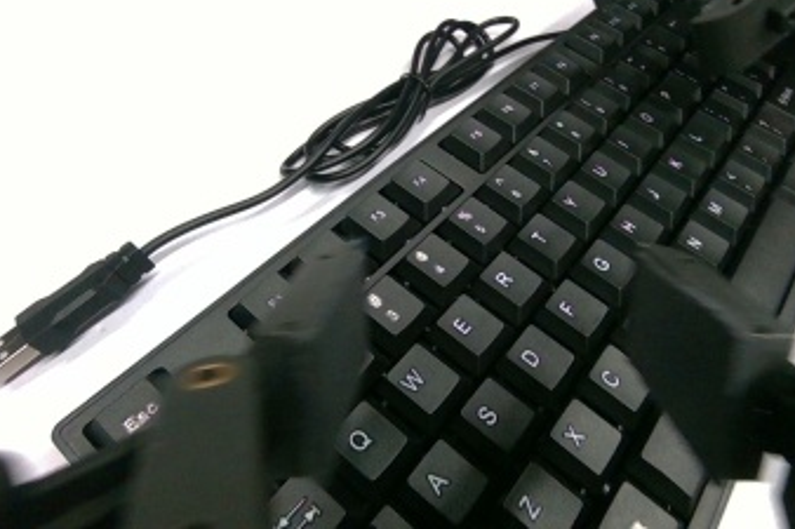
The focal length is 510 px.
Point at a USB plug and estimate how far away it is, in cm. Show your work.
Location: (57, 318)
Edges: (50, 295), (78, 336)
Apparent size = √((78 − 50)² + (336 − 295)²) = 50 px
Actual size ≈ 1.3 cm
Distance from the camera = focal length × actual size ÷ apparent size = 510 × 1.3 ÷ 50 = 13.3 cm
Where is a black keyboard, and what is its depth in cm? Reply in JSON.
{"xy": [617, 151], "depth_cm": 18.0}
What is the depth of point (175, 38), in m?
0.22
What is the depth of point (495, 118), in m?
0.18
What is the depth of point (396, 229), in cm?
14.7
